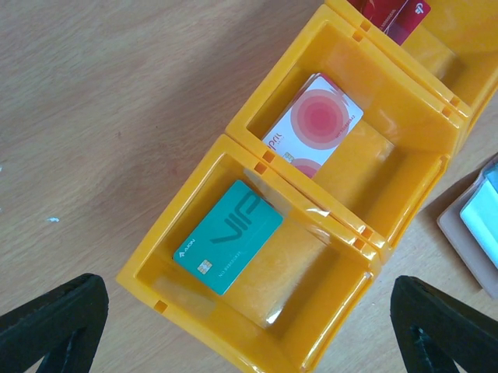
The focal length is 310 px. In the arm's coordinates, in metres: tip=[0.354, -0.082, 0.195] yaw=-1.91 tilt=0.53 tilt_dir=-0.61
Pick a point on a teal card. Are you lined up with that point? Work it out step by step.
Teal card: pixel (216, 252)
Going straight down, the gripper lands at: (218, 235)
Error right in the image ~ -0.003 m
Error up in the image ~ -0.014 m
Image right, in the arm's axes = (cos(yaw), sin(yaw)) = (cos(-1.91), sin(-1.91)) = (-0.333, -0.943)
Image up, in the arm's axes = (-sin(yaw), cos(yaw)) = (0.943, -0.333)
Move = error right * image right + error up * image up = -0.003 * (-0.333, -0.943) + (-0.014) * (0.943, -0.333) = (-0.012, 0.007) m
Target = tip + move = (0.354, -0.082) + (-0.012, 0.007) = (0.342, -0.075) m
Length of the move = sqrt((-0.012)**2 + 0.007**2) = 0.014 m
Lined up (within 0.02 m)? 0.014 < 0.02, so yes
